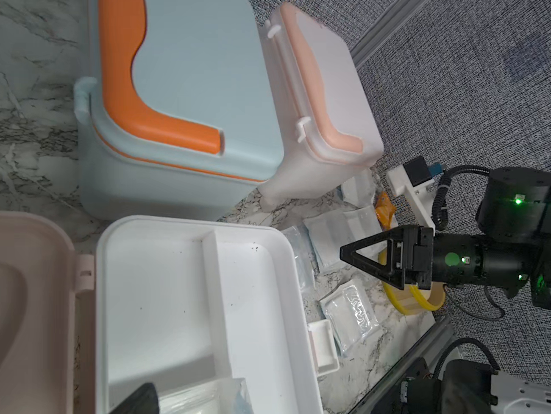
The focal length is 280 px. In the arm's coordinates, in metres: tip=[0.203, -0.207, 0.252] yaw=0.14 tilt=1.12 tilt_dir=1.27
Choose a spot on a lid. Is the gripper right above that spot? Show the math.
Lid: at (182, 97)
Where the gripper would land: (159, 395)
Gap right in the image ≈ -0.040 m, ignoring height (the point only appears right of the landing spot because of the viewpoint)
Gap up in the image ≈ 0.183 m
Image right, in the arm's axes = (cos(yaw), sin(yaw)) = (cos(0.14), sin(0.14)) = (0.990, 0.140)
Image up, in the arm's axes = (-sin(yaw), cos(yaw)) = (-0.140, 0.990)
Move = gap right · image right + gap up · image up = -0.040 · (0.990, 0.140) + 0.183 · (-0.140, 0.990) = (-0.065, 0.176) m
New position = tip + move = (0.203, -0.207) + (-0.065, 0.176) = (0.138, -0.031) m
Length of the move = √((-0.065)² + 0.176²) = 0.188 m
Lined up (within 0.02 m)? 0.188 ≥ 0.02, so no
